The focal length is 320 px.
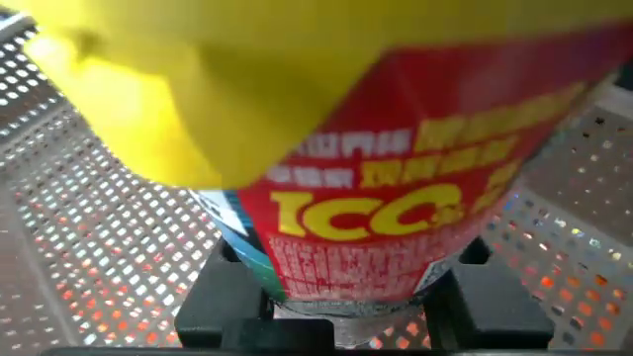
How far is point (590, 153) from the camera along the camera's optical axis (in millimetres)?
196

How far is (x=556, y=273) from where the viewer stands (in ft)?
0.647

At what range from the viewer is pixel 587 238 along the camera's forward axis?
0.204 m

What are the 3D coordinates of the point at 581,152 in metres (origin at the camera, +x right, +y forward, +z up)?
(0.159, 0.199, 0.017)

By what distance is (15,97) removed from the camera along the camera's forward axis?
269 mm

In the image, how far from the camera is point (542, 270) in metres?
0.199

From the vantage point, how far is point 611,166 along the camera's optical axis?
0.631 feet

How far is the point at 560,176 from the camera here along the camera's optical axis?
210 millimetres

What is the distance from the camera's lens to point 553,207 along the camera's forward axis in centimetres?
21.5

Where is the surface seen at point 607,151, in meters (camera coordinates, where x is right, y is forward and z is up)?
(0.168, 0.191, 0.017)

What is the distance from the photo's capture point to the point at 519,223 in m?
0.214
